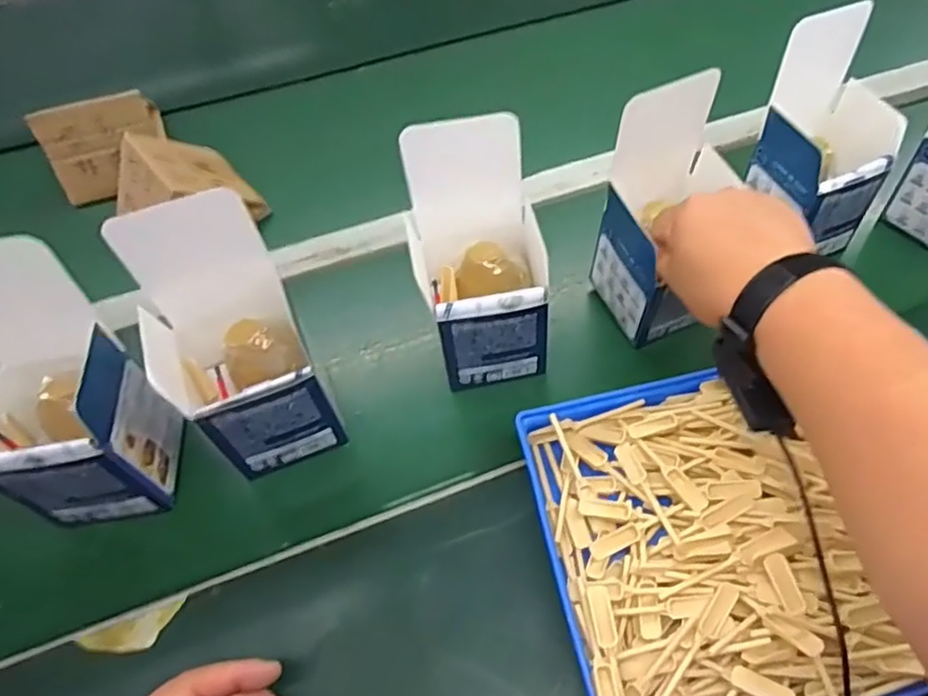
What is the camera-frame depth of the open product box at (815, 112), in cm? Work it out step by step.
Edges: (873, 1), (806, 217)
True size parallel to the image plane ≈ 19.4 cm
Size in pixels = sqrt((873 - 806)^2 + (217 - 1)^2) = 226 px
Focal length ≈ 640 px
Distance = focal length * true size / size in pixels = 640 * 19.4 / 226 = 54.9 cm
